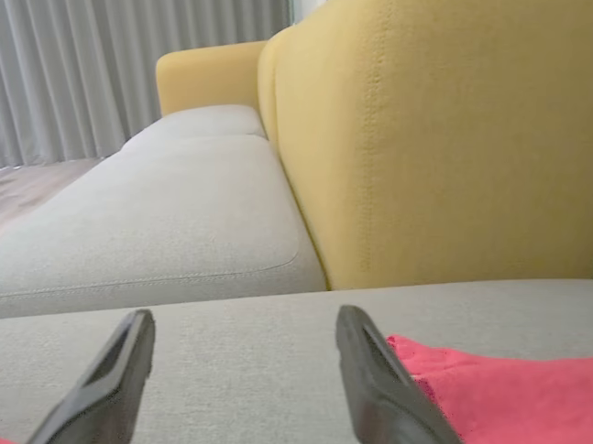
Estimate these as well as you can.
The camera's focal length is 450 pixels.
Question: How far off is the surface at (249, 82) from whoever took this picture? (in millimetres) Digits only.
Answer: 2763

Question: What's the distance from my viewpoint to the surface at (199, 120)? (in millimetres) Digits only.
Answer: 2100

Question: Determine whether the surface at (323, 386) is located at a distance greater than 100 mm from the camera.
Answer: Yes.

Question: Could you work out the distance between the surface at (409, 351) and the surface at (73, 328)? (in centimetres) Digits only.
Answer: 29

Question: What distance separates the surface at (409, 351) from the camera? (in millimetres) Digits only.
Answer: 268

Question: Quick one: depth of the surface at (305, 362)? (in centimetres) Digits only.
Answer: 31

